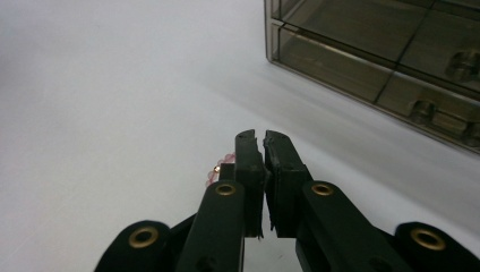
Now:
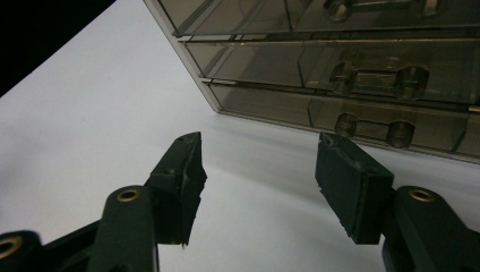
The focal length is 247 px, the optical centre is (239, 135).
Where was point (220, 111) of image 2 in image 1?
[272, 61]
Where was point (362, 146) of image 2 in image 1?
[421, 135]
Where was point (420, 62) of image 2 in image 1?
out of view
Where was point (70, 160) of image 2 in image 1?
[84, 70]
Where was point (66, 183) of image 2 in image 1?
[79, 95]
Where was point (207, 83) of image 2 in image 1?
[278, 27]
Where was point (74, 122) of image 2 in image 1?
[85, 27]
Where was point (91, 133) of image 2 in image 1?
[109, 45]
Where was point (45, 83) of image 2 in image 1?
out of view
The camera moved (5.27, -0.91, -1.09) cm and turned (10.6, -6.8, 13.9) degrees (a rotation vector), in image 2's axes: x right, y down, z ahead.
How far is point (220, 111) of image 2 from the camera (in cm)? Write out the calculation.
In image 1: (272, 61)
Lens distortion: small
With the camera's turn undone = (272, 61) rotated by (-10.6, 6.8, -13.9) degrees = (287, 98)
Disparity in x = 287 - 220 = 67 px
Pixels from centre = 287 - 239 = 48 px
Depth = (focal length * move right - pixels from centre * move ahead) / disparity = (247 * 5.27 - 48 * (-1.09)) / 67 = (1301.69 - (-52.32)) / 67 = 1354.01 / 67 = 20.2 cm
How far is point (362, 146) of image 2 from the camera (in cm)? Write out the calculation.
In image 1: (421, 135)
Lens distortion: small
With the camera's turn undone = (421, 135) rotated by (-10.6, 6.8, -13.9) degrees = (470, 131)
Disparity in x = 470 - 362 = 108 px
Pixels from centre = 470 - 239 = 231 px
Depth = (focal length * move right - pixels from centre * move ahead) / disparity = (247 * 5.27 - 231 * (-1.09)) / 108 = (1301.69 - (-251.79)) / 108 = 1553.48 / 108 = 14.4 cm
